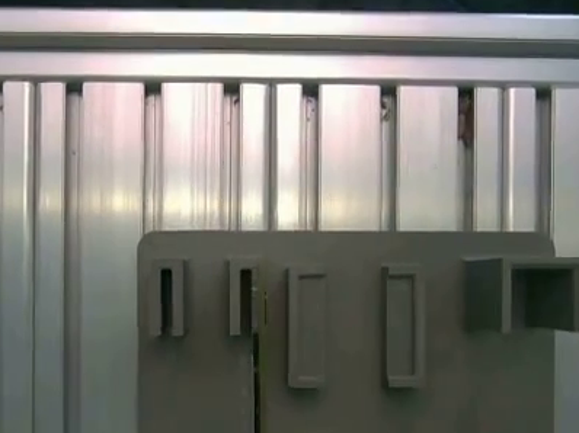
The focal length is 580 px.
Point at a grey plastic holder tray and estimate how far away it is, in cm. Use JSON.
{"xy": [409, 345], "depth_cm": 27.5}
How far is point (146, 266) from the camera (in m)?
0.278
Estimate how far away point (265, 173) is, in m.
0.291
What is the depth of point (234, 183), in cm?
29.2
